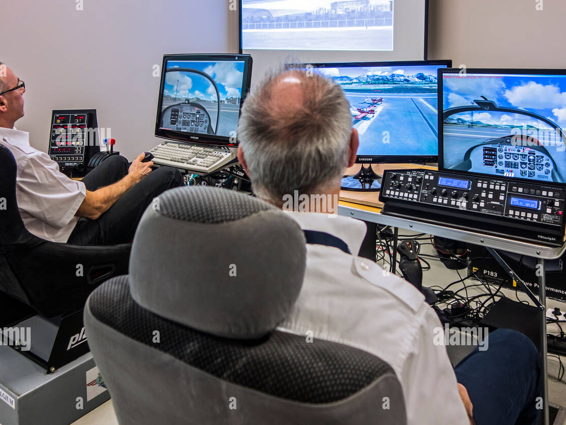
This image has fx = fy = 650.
> Tell me the distance from the camera to the dark trousers seen at (123, 206). (in feet)
8.0 feet.
> camera distance: the spot at (181, 387) less than the keyboard seen at (191, 156)? (yes/no)
Yes.
> What's the distance to the balding man seen at (360, 288) from the camera position (feet)?
4.2 feet.
> What's the depth to the blue trousers seen at (504, 381) (feet)?
5.6 feet.
> Estimate how far from the lens the computer monitor seen at (390, 109) is. (in feet)
8.0 feet.
> I'd like to know the distance between the computer monitor seen at (390, 109) and the spot at (181, 387). (in feet)
5.1 feet.
> quick q: the spot at (371, 110) under 4 feet from the cam? (yes/no)
No.
> How much is the distance from the keyboard seen at (191, 156) to the dark trousers seen at (123, 206) (feet)?
1.5 feet.
